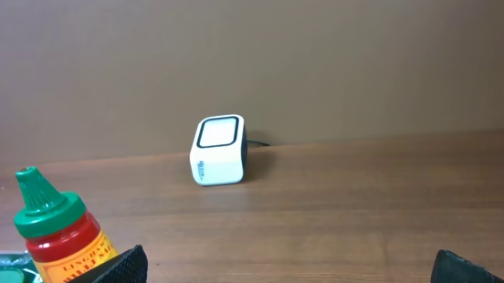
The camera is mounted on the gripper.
How much does the wrist need to advance for the fingertips to be even with the green cap at (53, 209)?
A) 9.7 cm B) 40.9 cm C) 4.7 cm D) 19.9 cm
-> A
Which direction, left or right, aligns the end effector with the green cap at (53, 209)?
A) right B) left
-> B
